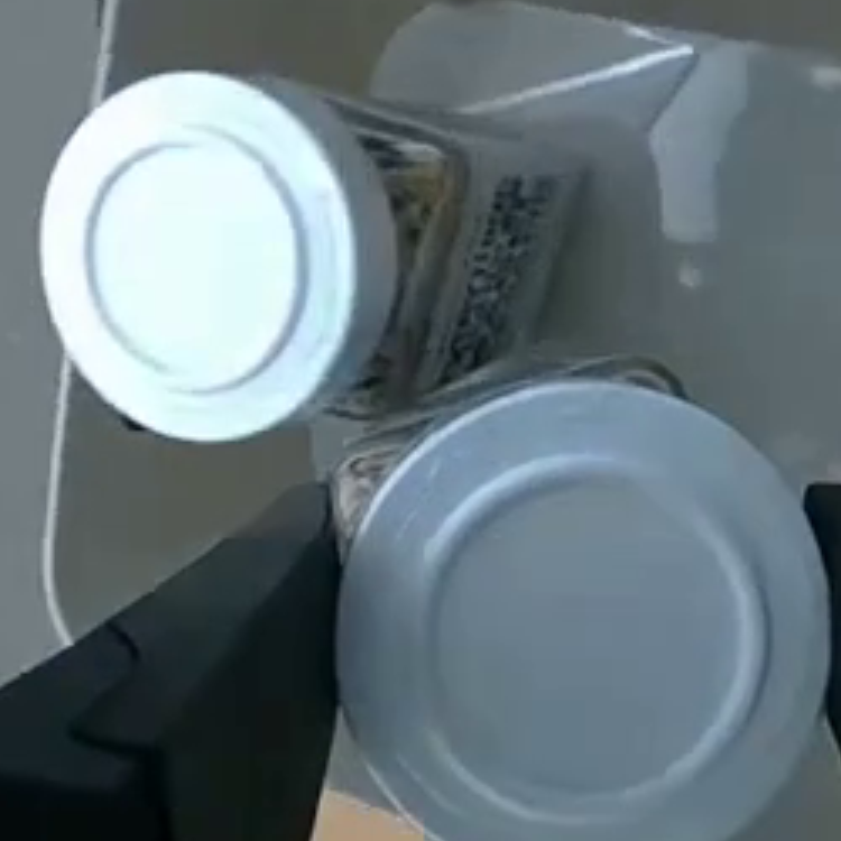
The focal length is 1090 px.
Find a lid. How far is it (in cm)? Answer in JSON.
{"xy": [587, 587], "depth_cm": 8.9}
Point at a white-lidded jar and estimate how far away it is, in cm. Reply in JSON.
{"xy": [301, 237], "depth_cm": 12.2}
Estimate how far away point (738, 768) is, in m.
0.088
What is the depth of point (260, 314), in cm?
12.4
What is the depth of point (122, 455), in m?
0.187
